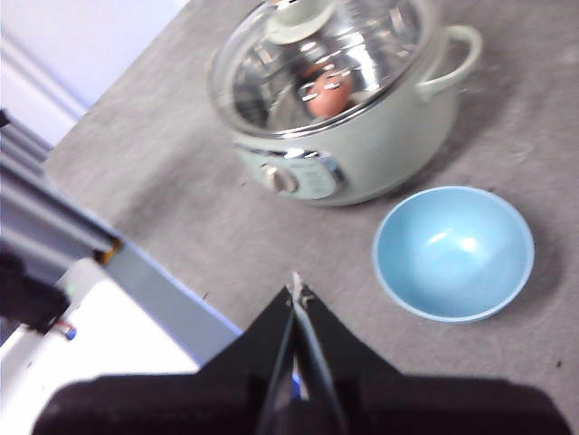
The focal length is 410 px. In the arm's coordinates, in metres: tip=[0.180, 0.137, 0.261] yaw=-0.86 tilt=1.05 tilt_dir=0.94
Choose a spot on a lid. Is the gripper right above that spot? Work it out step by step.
Lid: pixel (302, 63)
Where the gripper would land: (407, 428)
Error right in the picture ≈ -0.054 m
Error up in the picture ≈ 0.387 m
Picture right, in the arm's axes = (cos(yaw), sin(yaw)) = (cos(-0.86), sin(-0.86)) = (0.652, -0.758)
Picture up, in the arm's axes = (-sin(yaw), cos(yaw)) = (0.758, 0.652)
Move = error right × picture right + error up × picture up = -0.054 × (0.652, -0.758) + 0.387 × (0.758, 0.652) = (0.258, 0.293) m
Goal = tip + move = (0.180, 0.137) + (0.258, 0.293) = (0.438, 0.430) m
Distance to move = √(0.258² + 0.293²) = 0.390 m
Lined up (within 0.02 m)? 0.390 ≥ 0.02, so no
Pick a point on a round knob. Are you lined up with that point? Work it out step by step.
Round knob: pixel (278, 178)
Where the gripper would land: (407, 428)
Error right in the picture ≈ -0.079 m
Error up in the picture ≈ 0.205 m
Picture right, in the arm's axes = (cos(yaw), sin(yaw)) = (cos(-0.86), sin(-0.86)) = (0.652, -0.758)
Picture up, in the arm's axes = (-sin(yaw), cos(yaw)) = (0.758, 0.652)
Move = error right × picture right + error up × picture up = -0.079 × (0.652, -0.758) + 0.205 × (0.758, 0.652) = (0.104, 0.194) m
Goal = tip + move = (0.180, 0.137) + (0.104, 0.194) = (0.284, 0.331) m
Distance to move = √(0.104² + 0.194²) = 0.220 m
Lined up (within 0.02 m)? 0.220 ≥ 0.02, so no
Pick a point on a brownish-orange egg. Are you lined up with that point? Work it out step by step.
Brownish-orange egg: pixel (332, 97)
Where the gripper would land: (407, 428)
Error right in the picture ≈ -0.020 m
Error up in the picture ≈ 0.305 m
Picture right, in the arm's axes = (cos(yaw), sin(yaw)) = (cos(-0.86), sin(-0.86)) = (0.652, -0.758)
Picture up, in the arm's axes = (-sin(yaw), cos(yaw)) = (0.758, 0.652)
Move = error right × picture right + error up × picture up = -0.020 × (0.652, -0.758) + 0.305 × (0.758, 0.652) = (0.218, 0.214) m
Goal = tip + move = (0.180, 0.137) + (0.218, 0.214) = (0.398, 0.351) m
Distance to move = √(0.218² + 0.214²) = 0.305 m
Lined up (within 0.02 m)? 0.305 ≥ 0.02, so no
